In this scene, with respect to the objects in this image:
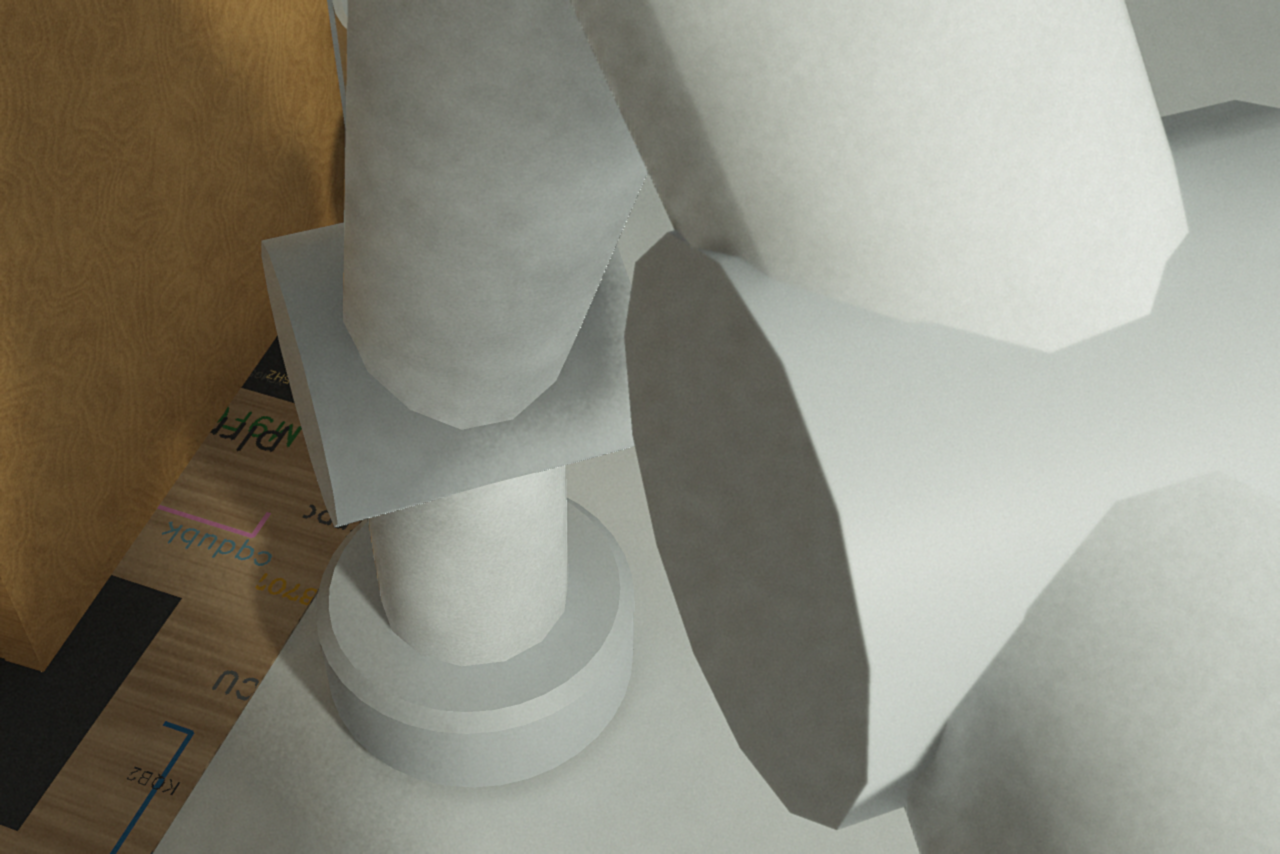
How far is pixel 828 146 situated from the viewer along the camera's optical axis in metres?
0.143

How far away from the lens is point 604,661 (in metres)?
0.423

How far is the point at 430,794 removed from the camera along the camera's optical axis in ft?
1.414

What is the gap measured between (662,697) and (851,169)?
32.7cm

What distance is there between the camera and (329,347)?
32.8 centimetres

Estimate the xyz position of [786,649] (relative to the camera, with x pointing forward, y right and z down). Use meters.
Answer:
(0.166, 0.015, 0.024)

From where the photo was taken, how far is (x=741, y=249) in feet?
0.509

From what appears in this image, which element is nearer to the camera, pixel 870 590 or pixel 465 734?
pixel 870 590

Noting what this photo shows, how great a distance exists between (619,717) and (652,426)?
26.8 cm

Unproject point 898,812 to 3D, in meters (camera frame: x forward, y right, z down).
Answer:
(0.430, 0.071, 0.105)

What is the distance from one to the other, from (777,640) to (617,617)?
0.264 m

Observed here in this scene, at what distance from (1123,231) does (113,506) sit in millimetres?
382

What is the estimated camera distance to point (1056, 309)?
15.0cm

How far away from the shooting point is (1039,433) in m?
0.148

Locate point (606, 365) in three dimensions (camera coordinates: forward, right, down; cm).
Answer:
(34.6, -0.7, -1.4)

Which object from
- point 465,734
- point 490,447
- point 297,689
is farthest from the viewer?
point 297,689

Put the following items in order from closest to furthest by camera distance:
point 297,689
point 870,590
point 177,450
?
point 870,590 → point 297,689 → point 177,450

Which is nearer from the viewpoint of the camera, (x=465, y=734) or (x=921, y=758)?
(x=921, y=758)

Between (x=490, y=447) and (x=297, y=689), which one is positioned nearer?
(x=490, y=447)

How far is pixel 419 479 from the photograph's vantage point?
346 mm

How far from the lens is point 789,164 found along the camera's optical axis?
0.146m

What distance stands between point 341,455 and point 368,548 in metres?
0.115

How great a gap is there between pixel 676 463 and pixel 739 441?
2.5cm
